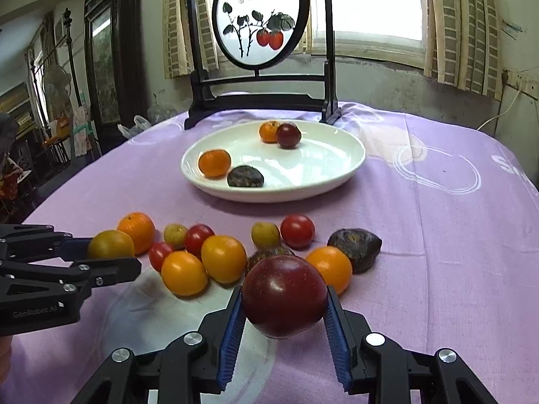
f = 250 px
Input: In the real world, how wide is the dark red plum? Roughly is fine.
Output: approximately 4 cm
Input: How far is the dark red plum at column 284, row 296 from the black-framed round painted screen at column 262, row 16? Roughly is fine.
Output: approximately 54 cm
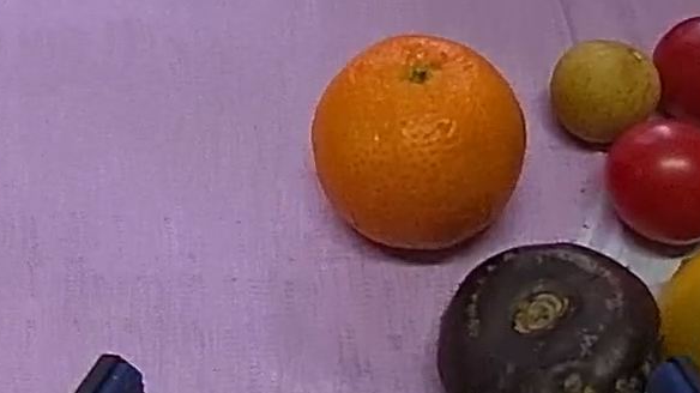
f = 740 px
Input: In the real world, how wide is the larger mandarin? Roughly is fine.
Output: approximately 4 cm
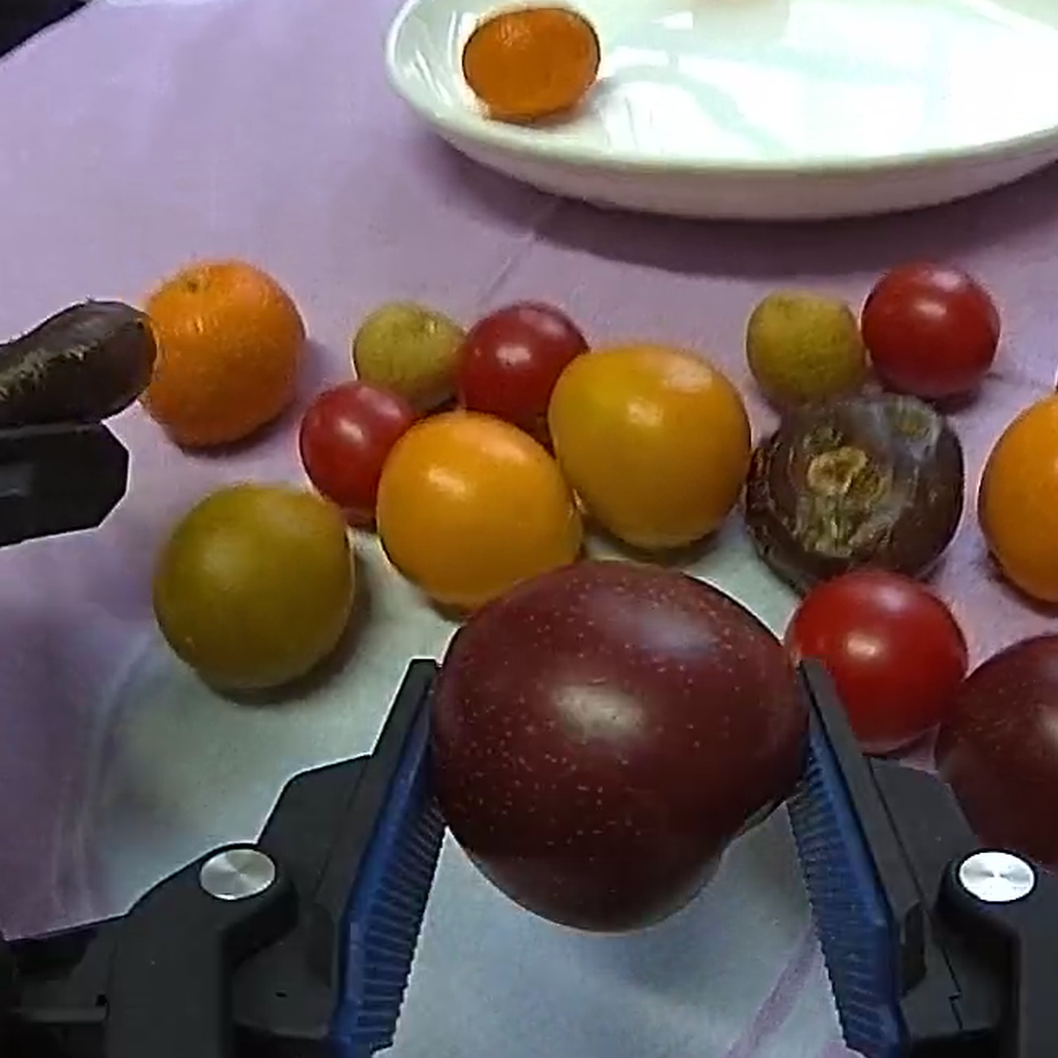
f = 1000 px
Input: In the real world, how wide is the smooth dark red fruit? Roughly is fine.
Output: approximately 4 cm
